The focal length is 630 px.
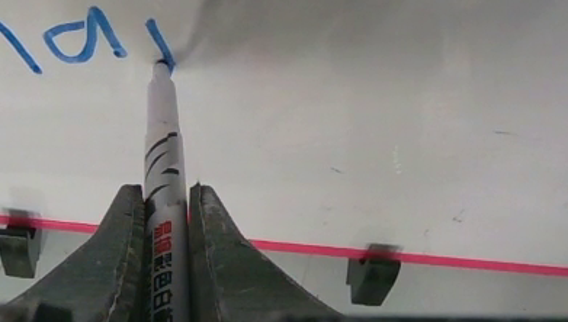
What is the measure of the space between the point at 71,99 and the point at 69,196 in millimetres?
59

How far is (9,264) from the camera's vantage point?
0.837ft

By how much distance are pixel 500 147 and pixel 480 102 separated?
0.024m

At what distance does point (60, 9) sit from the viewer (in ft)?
0.538

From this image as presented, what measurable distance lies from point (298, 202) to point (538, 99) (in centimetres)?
8.9

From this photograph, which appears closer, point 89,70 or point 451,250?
point 89,70

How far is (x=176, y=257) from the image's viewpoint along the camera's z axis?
0.097m

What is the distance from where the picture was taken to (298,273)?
295mm

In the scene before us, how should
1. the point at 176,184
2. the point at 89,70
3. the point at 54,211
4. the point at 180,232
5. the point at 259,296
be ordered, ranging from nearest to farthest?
the point at 259,296
the point at 180,232
the point at 176,184
the point at 89,70
the point at 54,211

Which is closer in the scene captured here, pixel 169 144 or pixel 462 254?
pixel 169 144

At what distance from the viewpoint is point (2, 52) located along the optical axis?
17.6 centimetres

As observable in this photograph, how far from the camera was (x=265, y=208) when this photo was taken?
0.246 m

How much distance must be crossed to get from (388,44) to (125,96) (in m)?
0.081

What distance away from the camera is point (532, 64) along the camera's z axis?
18.8cm

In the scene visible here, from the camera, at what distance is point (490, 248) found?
0.270m

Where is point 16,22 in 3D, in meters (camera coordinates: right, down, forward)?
(-0.076, -0.040, 0.167)

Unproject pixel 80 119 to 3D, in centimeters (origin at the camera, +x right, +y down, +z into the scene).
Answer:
(-6.9, -1.4, 20.2)

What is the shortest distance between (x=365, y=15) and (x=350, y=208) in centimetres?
9.5

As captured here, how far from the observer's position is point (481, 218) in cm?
25.2

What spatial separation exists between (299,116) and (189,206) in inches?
3.43

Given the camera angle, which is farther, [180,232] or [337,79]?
[337,79]

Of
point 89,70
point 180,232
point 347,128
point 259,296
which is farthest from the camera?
point 347,128

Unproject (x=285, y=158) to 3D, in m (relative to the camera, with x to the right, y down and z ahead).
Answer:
(0.000, -0.001, 0.221)
